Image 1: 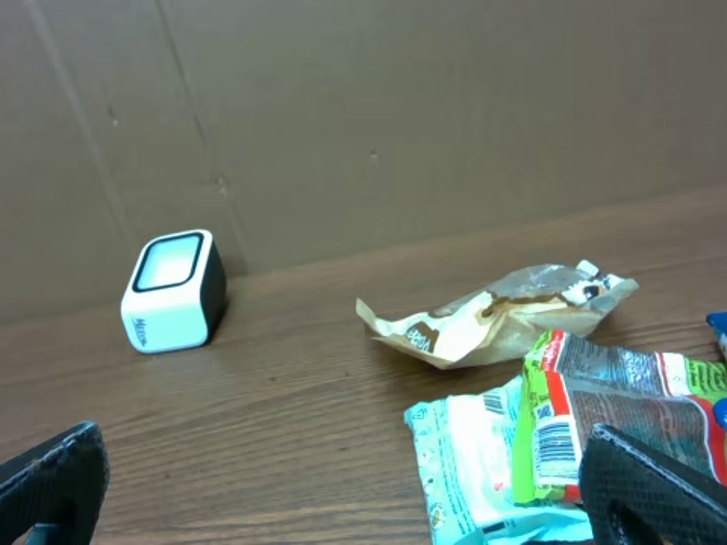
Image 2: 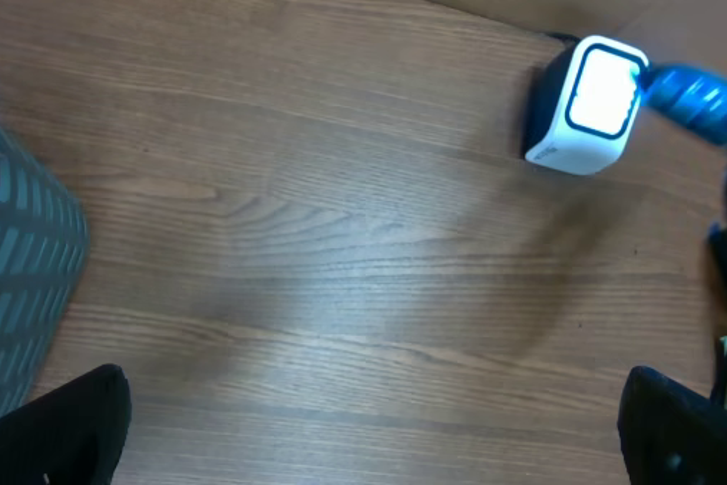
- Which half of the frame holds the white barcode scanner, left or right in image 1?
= left
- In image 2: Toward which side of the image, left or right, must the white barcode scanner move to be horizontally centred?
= left
